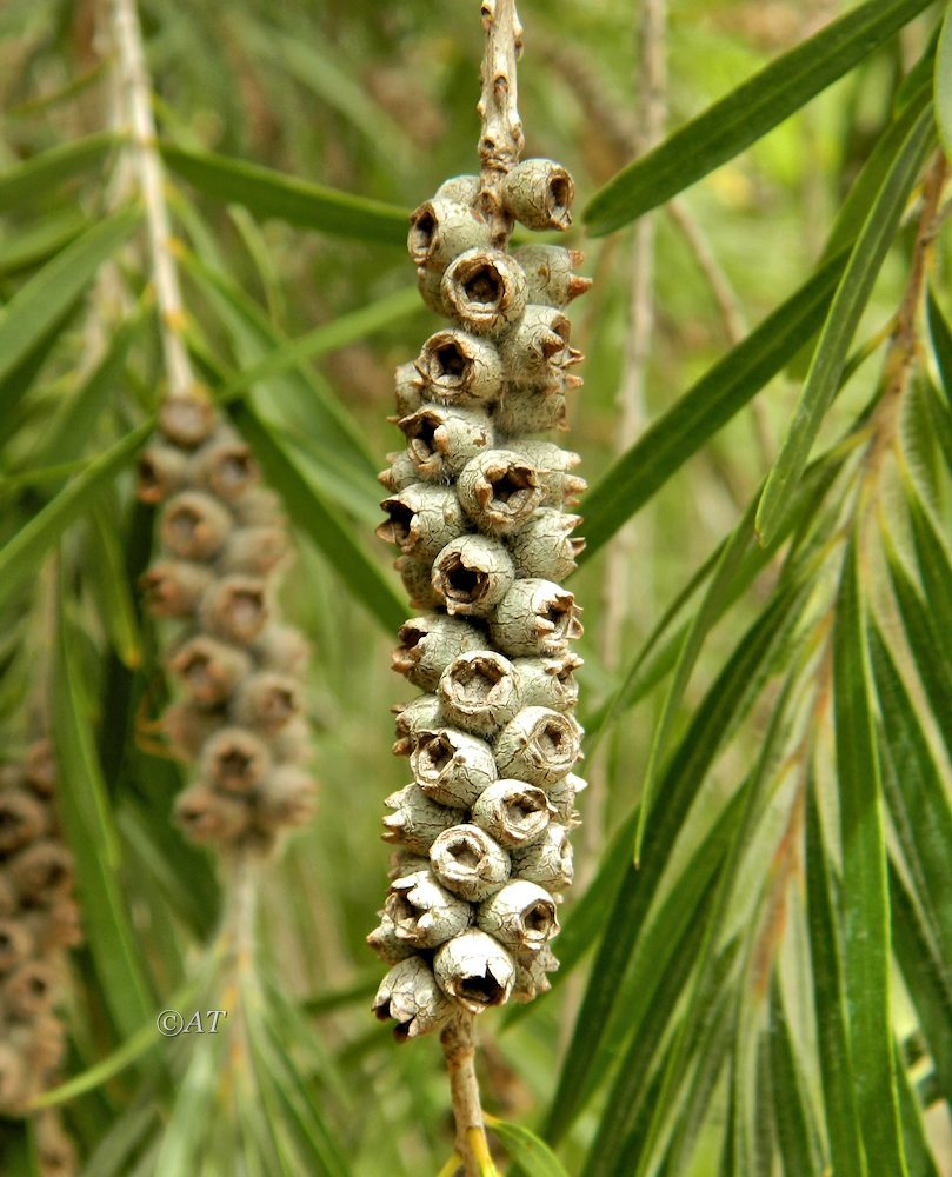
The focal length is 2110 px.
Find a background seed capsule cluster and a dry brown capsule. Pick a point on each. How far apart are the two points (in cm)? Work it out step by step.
Background seed capsule cluster: pixel (486, 612), depth: about 15.2 cm
Dry brown capsule: pixel (534, 619), depth: about 15.0 cm
Offset across the image: about 0.3 cm
Depth offset = 15.2 - 15.0 = 0.2 cm
Total distance = sqrt(offset across the image^2 + depth offset^2) = sqrt(0.3^2 + 0.2^2) = 0.4 cm
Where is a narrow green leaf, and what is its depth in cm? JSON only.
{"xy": [841, 325], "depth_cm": 16.0}
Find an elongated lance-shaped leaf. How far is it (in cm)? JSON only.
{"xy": [93, 843], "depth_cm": 21.0}
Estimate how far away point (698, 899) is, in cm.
18.7
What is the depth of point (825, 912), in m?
0.17
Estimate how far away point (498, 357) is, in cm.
15.4
